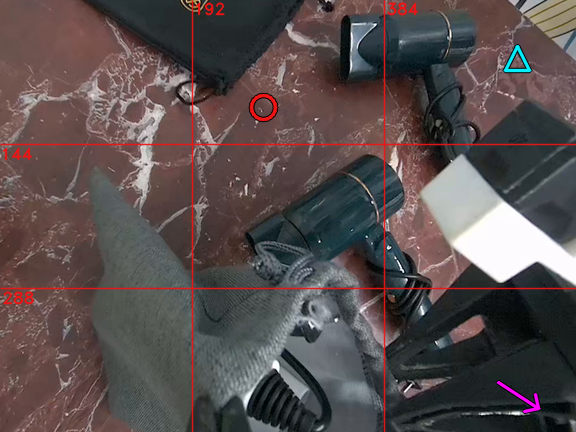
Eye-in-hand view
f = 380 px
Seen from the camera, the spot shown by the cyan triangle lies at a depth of 0.605 m.
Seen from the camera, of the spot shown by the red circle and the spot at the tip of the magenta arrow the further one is the spot shown by the red circle.
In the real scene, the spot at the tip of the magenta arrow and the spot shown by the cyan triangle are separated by 0.566 m, point to point.
